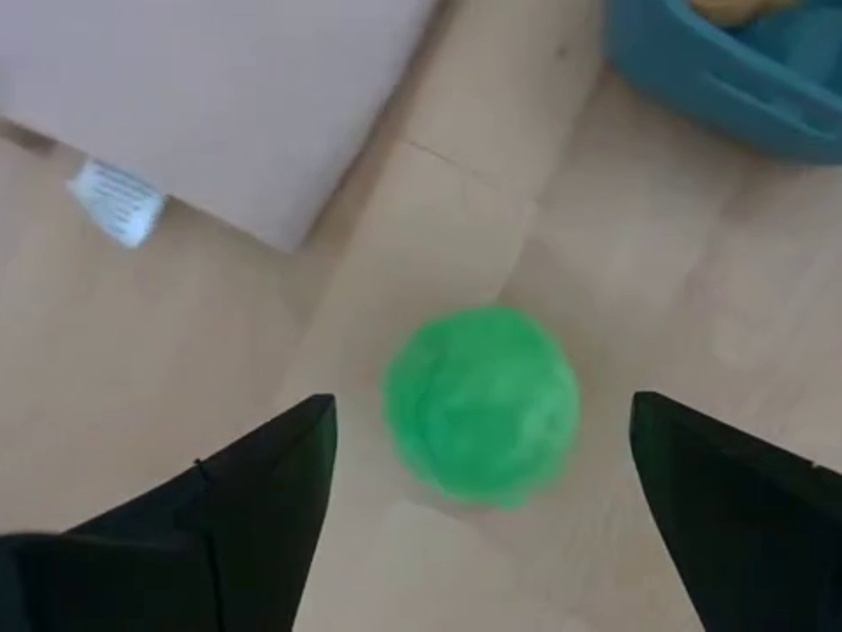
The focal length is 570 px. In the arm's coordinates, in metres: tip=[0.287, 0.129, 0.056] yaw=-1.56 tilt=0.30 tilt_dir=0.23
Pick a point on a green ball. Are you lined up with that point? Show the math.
Green ball: at (481, 408)
Where the gripper would land: (479, 402)
Gap right in the image ≈ 0.001 m
Gap up in the image ≈ -0.001 m
Image right, in the arm's axes = (cos(yaw), sin(yaw)) = (cos(-1.56), sin(-1.56)) = (0.011, -1.000)
Image up, in the arm's axes = (-sin(yaw), cos(yaw)) = (1.000, 0.011)
Move = gap right × image right + gap up × image up = 0.001 × (0.011, -1.000) + (-0.001) × (1.000, 0.011) = (-0.001, -0.001) m
Target = tip + move = (0.287, 0.129) + (-0.001, -0.001) = (0.286, 0.128) m
Length of the move = √((-0.001)² + (-0.001)²) = 0.001 m
Lined up (within 0.02 m)? 0.001 < 0.02, so yes
